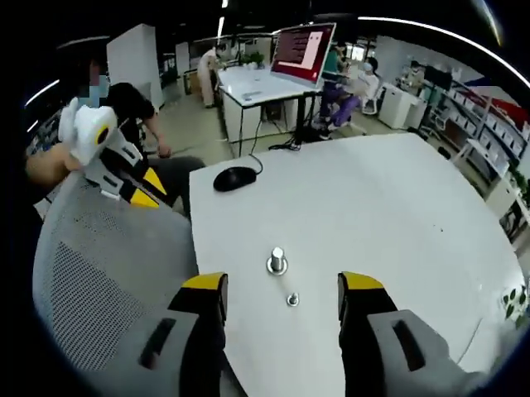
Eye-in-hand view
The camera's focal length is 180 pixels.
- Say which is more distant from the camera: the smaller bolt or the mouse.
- The mouse.
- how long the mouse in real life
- 11.0 cm.
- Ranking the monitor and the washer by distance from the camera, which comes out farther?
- The monitor.
